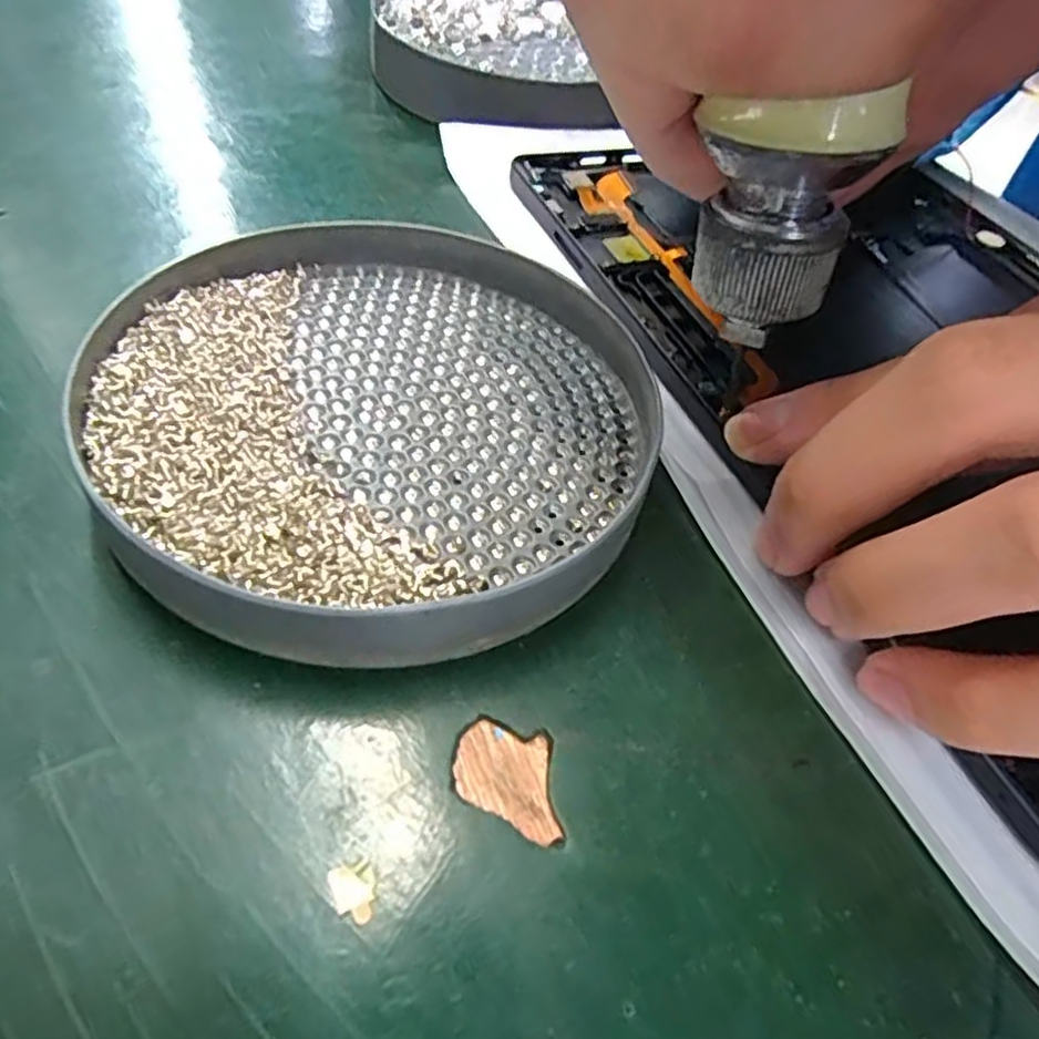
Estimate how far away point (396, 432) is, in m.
0.151
